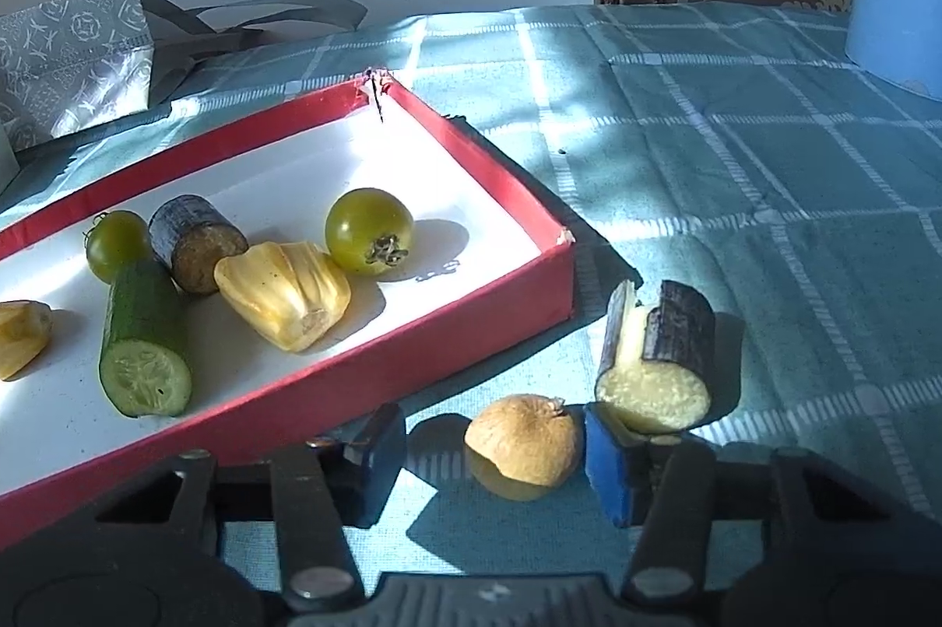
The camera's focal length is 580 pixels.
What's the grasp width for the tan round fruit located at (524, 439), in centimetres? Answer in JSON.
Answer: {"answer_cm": 3.0}
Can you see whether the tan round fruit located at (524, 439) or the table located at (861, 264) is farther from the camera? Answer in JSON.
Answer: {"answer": "table"}
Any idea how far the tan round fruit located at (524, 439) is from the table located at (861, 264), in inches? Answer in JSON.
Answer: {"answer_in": 6.8}
